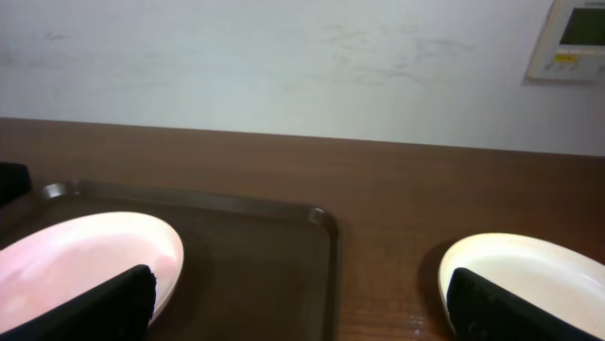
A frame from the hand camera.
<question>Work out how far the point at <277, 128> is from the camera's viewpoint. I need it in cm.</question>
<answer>Close to 63.7 cm.</answer>
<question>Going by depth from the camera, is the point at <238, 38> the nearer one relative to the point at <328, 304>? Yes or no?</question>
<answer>No</answer>
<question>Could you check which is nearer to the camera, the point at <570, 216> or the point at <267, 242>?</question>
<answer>The point at <267, 242>, it seems.</answer>
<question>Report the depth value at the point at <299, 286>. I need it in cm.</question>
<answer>The depth is 30.2 cm.</answer>
